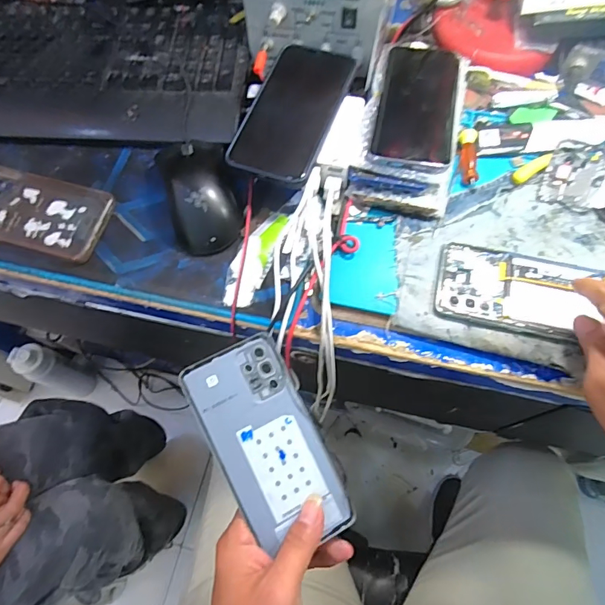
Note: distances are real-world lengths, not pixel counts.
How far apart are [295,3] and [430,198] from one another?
23.7cm

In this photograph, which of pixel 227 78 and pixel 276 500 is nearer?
pixel 276 500

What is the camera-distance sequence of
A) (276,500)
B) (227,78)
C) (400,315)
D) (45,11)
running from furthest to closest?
(45,11) → (227,78) → (400,315) → (276,500)

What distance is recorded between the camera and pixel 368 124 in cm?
40.7

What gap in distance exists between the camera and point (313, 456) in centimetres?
31.8

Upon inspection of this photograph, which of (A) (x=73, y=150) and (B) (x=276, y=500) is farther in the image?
(A) (x=73, y=150)

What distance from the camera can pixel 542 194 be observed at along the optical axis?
1.330 ft

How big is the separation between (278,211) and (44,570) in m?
0.512

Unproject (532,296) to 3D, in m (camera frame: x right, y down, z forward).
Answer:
(0.193, -0.005, 0.360)

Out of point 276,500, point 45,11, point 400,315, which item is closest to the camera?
point 276,500

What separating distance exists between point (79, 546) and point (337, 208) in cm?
50.8

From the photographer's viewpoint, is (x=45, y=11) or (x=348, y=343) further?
(x=45, y=11)

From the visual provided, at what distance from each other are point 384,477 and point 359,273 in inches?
32.75

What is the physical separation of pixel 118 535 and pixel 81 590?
0.229 ft

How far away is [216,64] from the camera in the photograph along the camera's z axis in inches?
18.23

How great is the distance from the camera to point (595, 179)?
39.9cm

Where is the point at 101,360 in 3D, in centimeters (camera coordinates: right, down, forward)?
(-56.2, 16.1, 118.2)

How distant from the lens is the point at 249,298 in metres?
0.382

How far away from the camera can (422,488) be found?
3.434ft

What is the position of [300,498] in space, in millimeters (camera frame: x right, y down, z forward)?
(-1, 143, 311)

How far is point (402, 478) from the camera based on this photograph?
1057mm

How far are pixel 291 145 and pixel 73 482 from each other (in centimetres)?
51.5

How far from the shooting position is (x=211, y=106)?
0.450 m
